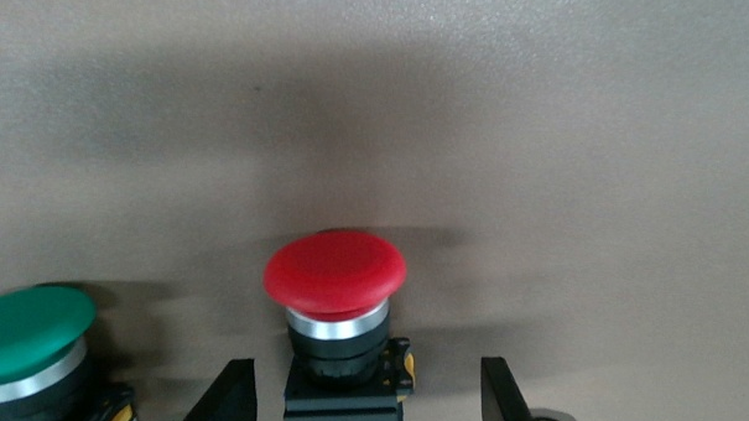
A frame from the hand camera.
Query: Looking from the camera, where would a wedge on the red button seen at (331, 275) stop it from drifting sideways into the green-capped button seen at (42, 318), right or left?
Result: left
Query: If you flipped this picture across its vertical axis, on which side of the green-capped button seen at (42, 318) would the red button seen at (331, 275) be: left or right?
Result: left
